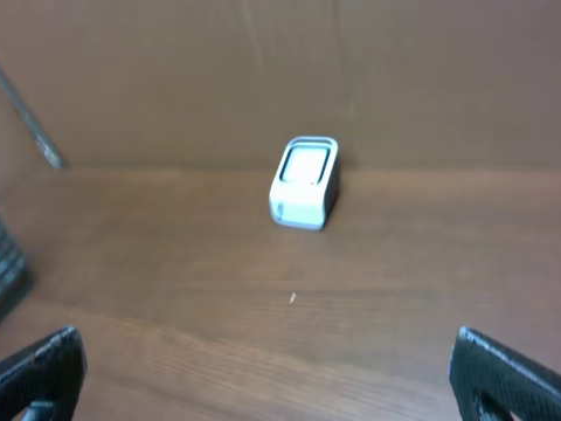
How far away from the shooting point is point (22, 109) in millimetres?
945

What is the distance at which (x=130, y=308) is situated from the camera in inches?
22.00

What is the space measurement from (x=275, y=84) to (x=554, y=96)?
15.99 inches

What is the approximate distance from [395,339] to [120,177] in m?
0.723

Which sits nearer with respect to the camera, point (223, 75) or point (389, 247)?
point (389, 247)

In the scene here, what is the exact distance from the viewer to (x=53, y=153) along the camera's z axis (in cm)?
103.5

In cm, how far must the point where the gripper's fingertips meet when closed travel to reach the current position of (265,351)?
38.5

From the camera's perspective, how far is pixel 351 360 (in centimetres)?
42.4

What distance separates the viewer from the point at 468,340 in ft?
0.293

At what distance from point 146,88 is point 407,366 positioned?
2.213 ft

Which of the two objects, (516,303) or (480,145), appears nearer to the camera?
(516,303)

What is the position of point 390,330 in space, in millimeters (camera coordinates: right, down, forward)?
(127, 138, 442)

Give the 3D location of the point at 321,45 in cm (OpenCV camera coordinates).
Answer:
(6.3, -25.4, 58.1)

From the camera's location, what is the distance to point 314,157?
1.979 feet

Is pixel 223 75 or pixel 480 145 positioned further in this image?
pixel 223 75

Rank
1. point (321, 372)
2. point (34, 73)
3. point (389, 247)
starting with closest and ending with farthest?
point (321, 372), point (389, 247), point (34, 73)

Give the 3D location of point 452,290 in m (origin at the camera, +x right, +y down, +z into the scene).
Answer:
(0.207, 0.096, 0.463)

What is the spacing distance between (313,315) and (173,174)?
50.3 cm

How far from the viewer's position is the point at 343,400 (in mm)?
393

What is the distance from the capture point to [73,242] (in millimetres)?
725

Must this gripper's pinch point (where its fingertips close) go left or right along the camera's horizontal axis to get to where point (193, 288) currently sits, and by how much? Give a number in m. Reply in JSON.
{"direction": "left", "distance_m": 0.126}

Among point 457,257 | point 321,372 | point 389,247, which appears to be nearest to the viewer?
point 321,372

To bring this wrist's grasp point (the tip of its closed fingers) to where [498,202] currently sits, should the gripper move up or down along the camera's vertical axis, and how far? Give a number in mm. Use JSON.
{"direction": "up", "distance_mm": 45}

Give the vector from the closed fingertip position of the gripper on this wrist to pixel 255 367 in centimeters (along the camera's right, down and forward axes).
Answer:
(-2.6, 15.0, 34.8)

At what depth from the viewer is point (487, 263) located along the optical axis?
481mm

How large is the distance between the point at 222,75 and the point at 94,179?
0.459 metres

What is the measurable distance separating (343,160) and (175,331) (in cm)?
41.3
